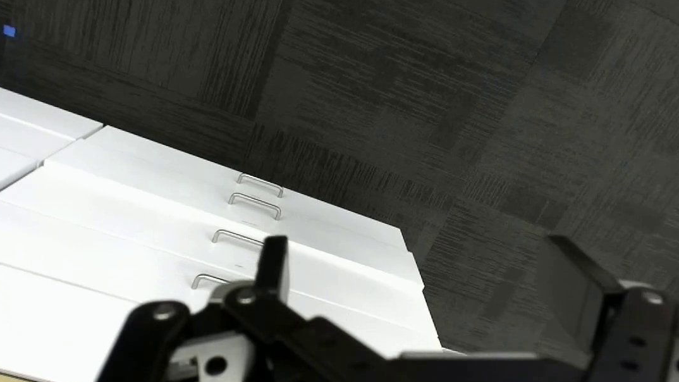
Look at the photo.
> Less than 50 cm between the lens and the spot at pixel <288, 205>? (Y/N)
N
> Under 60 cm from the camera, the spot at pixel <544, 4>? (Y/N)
N
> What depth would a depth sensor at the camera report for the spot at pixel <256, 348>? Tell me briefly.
Roughly 10.3 cm from the viewpoint.
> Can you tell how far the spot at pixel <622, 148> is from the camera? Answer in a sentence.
It's 136.1 cm away.
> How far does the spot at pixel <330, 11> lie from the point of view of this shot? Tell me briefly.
Maybe 117.4 cm.
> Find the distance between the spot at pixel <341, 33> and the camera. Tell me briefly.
Maybe 119.6 cm.
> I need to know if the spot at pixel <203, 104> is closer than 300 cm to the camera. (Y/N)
Y
